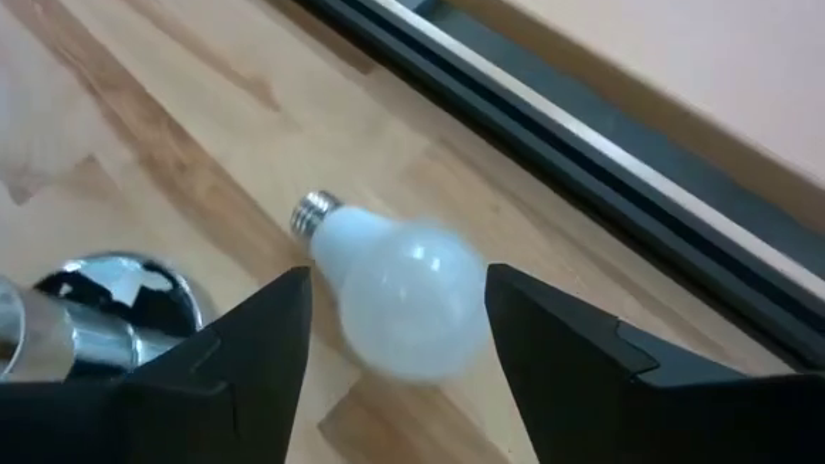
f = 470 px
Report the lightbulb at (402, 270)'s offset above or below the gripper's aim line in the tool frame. Down 1.0 in
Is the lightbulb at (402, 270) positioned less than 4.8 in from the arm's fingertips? Yes
